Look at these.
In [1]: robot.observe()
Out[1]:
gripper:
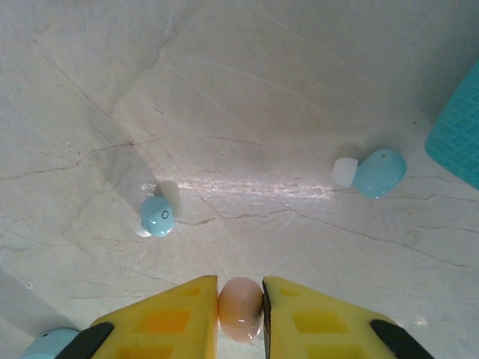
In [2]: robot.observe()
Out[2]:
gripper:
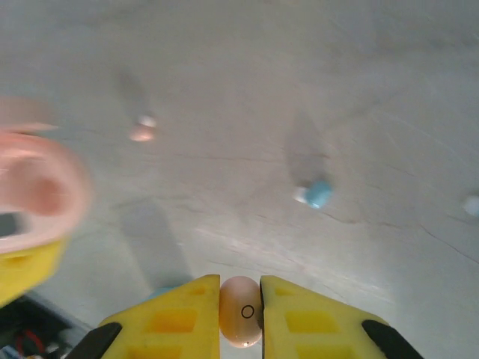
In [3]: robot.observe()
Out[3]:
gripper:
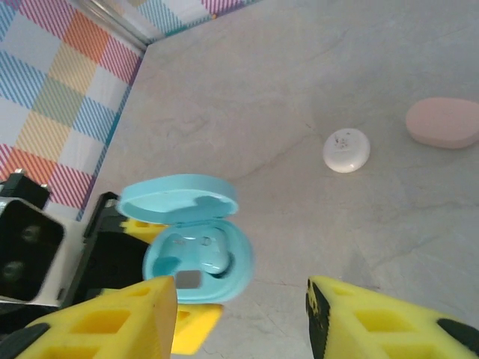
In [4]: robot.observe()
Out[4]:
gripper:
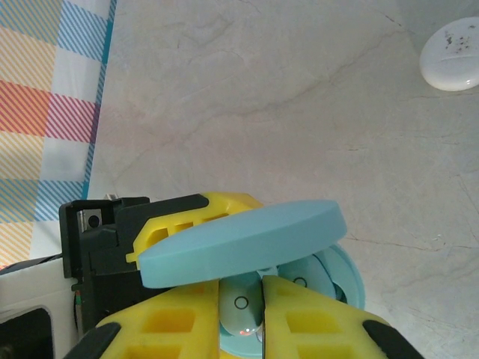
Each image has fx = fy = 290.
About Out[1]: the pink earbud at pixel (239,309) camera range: 9 cm
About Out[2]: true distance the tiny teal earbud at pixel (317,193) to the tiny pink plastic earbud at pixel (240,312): 15 cm
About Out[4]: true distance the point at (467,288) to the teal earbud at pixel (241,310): 21 cm
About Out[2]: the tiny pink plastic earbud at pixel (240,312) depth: 8 cm
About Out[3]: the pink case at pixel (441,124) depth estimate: 26 cm
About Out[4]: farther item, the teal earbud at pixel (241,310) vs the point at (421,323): the point at (421,323)
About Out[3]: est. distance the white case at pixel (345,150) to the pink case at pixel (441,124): 9 cm
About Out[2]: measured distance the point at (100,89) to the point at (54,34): 8 cm
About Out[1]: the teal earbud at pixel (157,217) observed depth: 14 cm
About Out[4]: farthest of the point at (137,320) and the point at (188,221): the point at (188,221)
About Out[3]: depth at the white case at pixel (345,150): 31 cm
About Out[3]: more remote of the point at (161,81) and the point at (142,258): the point at (161,81)
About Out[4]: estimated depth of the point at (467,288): 21 cm
